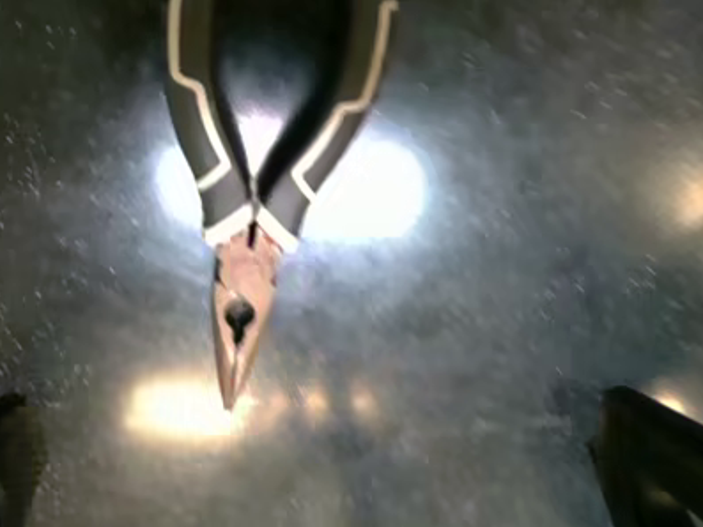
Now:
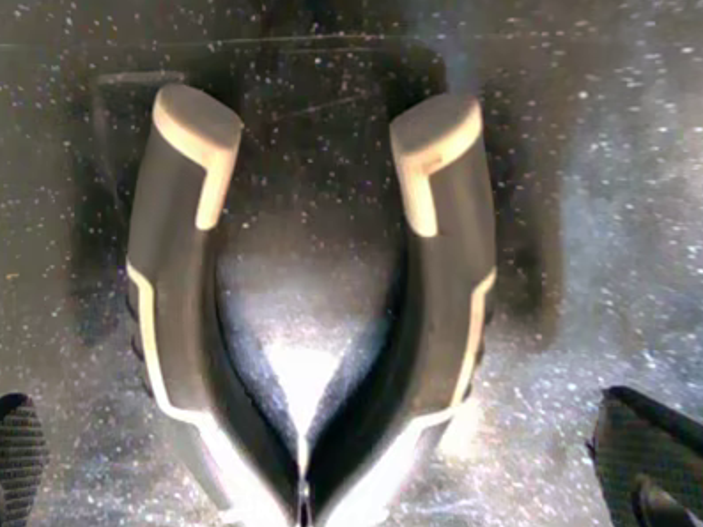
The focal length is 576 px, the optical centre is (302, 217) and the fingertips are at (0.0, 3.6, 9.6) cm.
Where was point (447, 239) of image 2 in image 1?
out of view
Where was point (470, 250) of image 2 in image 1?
out of view
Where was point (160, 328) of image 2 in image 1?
[183, 7]
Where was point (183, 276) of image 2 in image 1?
out of view
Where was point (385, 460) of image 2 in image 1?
[317, 139]
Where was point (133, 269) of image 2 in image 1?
out of view
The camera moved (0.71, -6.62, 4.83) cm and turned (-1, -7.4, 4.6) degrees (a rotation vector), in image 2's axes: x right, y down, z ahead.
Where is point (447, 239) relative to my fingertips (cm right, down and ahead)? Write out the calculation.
Match in image 1: out of view, so can't triangulate
Depth ≈ 8.0 cm
Right of the camera = (x - centre x) × depth / focal length = (447 - 302) × 8.0 / 576 = 2.0 cm
Down from the camera = (y - centre y) × depth / focal length = (239 - 217) × 8.0 / 576 = 0.3 cm
From the fingertips = (right, down, depth) - fingertips = (2.0, 0.3, 8.0) - (0.0, 3.6, 9.6) = (2.0, -3.3, -1.6) cm
Between the fingers? no
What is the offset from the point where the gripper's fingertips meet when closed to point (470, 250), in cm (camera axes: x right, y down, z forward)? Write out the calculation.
Match in image 1: out of view, so can't triangulate
Depth ≈ 8.1 cm
Right of the camera = (x - centre x) × depth / focal length = (470 - 302) × 8.1 / 576 = 2.4 cm
Down from the camera = (y - centre y) × depth / focal length = (250 - 217) × 8.1 / 576 = 0.5 cm
From the fingertips = (right, down, depth) - fingertips = (2.4, 0.5, 8.1) - (0.0, 3.6, 9.6) = (2.4, -3.1, -1.5) cm
Between the fingers? no
